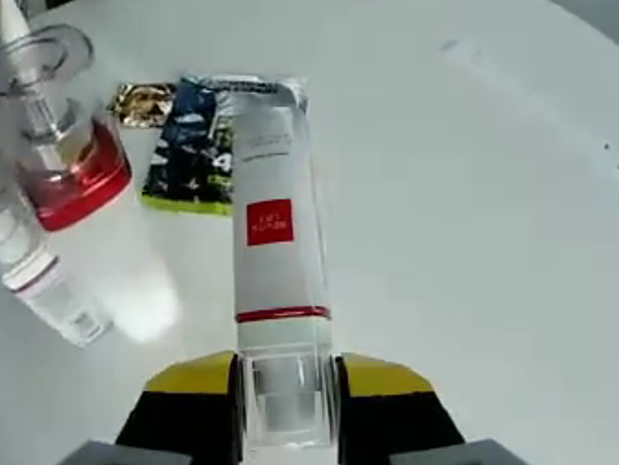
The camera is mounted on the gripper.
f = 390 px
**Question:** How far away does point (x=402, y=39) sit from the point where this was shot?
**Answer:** 41.8 cm.

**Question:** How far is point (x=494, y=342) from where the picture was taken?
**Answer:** 22.0 cm.

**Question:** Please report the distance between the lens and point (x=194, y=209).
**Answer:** 25.0 cm.

